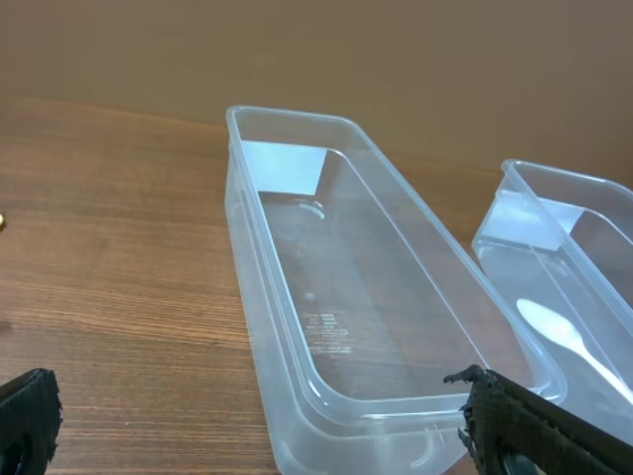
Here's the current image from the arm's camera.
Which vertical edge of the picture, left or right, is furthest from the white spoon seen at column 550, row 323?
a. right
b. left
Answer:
b
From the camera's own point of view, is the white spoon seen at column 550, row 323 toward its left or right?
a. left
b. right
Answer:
b
